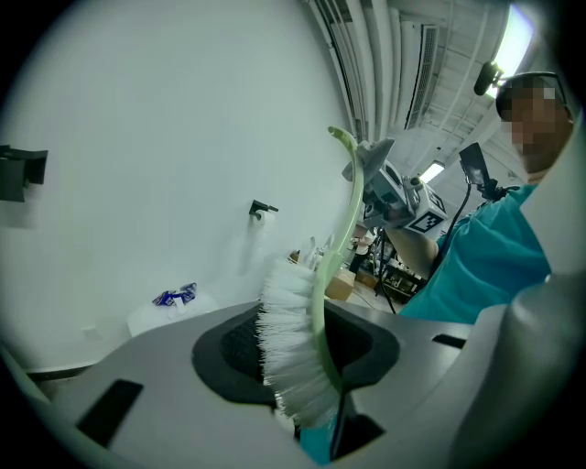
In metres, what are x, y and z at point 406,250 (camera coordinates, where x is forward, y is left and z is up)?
(0.287, -0.283, -0.040)

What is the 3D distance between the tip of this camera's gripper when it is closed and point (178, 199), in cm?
62.2

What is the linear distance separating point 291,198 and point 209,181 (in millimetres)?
727

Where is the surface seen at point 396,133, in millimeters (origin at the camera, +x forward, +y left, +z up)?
(1510, -1580, 1536)

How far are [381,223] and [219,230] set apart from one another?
2.406 feet

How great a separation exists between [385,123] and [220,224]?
1.98 meters

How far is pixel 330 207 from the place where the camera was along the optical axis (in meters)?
2.16

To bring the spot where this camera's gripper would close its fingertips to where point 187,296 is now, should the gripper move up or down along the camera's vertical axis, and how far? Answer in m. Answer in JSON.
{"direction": "down", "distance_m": 0.189}

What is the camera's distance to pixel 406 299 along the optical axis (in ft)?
9.11

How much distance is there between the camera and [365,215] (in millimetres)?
277

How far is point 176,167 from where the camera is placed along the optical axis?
15.82 inches

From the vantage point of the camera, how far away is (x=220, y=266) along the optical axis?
799mm

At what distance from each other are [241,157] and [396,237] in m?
0.73

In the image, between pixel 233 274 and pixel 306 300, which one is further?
pixel 233 274

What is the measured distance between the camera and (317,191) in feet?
5.04

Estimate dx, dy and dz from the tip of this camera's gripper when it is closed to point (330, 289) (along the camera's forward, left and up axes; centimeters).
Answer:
(131.0, -40.1, -54.2)

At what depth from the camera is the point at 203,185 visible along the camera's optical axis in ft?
1.75

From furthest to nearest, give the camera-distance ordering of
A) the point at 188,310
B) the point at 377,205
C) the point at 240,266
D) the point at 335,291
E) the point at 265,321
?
the point at 335,291 → the point at 240,266 → the point at 188,310 → the point at 377,205 → the point at 265,321

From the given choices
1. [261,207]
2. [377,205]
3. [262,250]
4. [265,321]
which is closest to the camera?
[265,321]

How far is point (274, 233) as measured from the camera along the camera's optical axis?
1165 mm

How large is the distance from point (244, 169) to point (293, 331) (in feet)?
2.50

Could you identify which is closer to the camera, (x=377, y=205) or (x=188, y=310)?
(x=377, y=205)

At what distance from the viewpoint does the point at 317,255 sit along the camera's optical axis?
1.39m

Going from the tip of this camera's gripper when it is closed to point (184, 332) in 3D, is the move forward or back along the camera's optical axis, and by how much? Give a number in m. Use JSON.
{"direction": "back", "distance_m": 0.057}

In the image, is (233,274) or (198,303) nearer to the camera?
(198,303)

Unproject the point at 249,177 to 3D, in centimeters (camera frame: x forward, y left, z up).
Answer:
(72.4, 24.1, 32.2)

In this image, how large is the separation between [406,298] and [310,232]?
10.820ft
